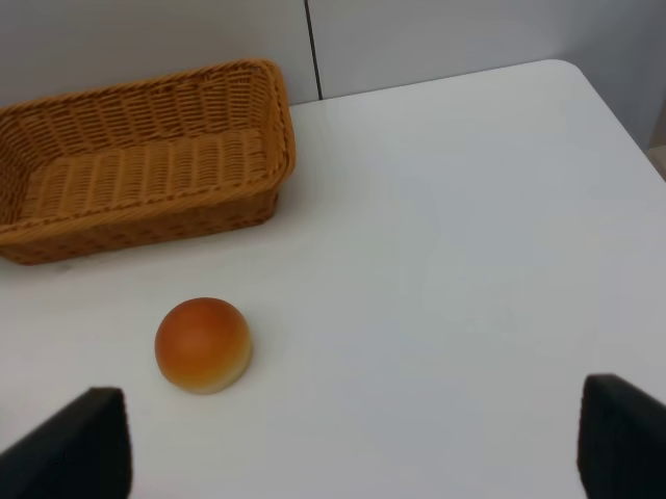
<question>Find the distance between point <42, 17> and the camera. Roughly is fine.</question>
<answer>That's 24 inches.</answer>
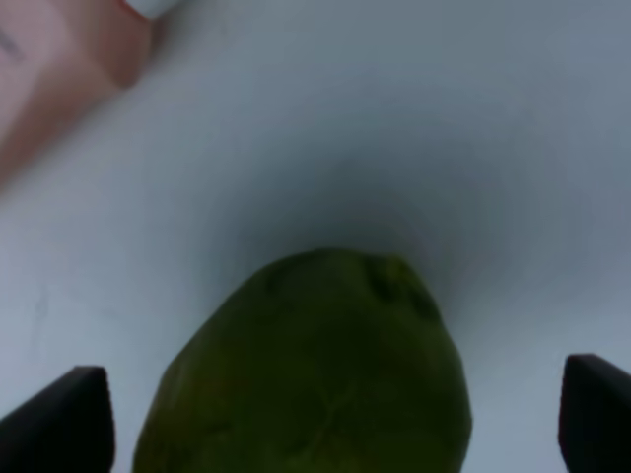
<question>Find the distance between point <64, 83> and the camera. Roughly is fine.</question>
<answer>That's 5 inches.</answer>
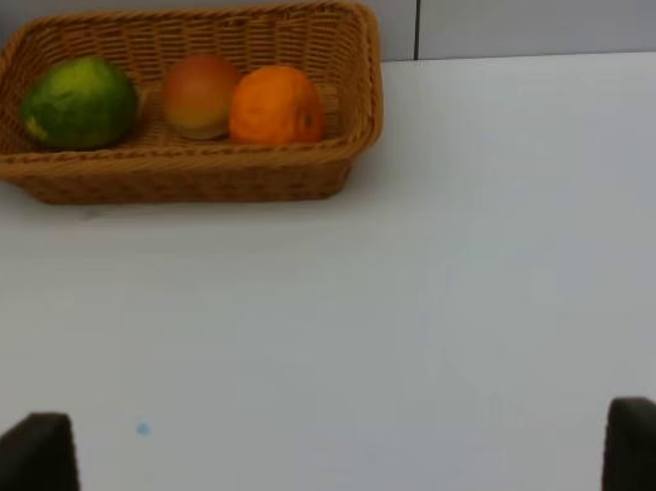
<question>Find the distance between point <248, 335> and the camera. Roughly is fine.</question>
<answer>That's 19 inches.</answer>
